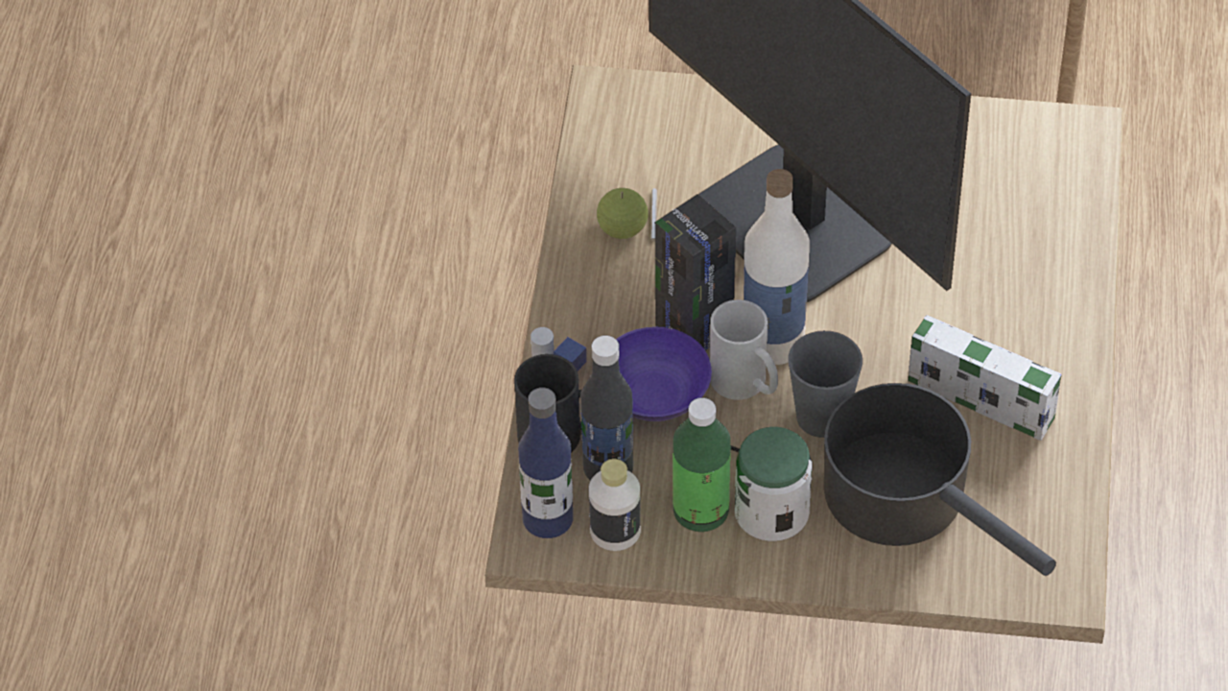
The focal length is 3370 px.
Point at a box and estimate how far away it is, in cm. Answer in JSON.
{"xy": [693, 268], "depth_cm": 396.3}
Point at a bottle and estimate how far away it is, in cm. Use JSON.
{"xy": [701, 469], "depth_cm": 384.6}
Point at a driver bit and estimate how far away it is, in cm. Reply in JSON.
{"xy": [653, 212], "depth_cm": 424.0}
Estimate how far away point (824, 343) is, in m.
3.995
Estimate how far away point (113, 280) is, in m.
5.341
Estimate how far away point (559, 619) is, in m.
4.933
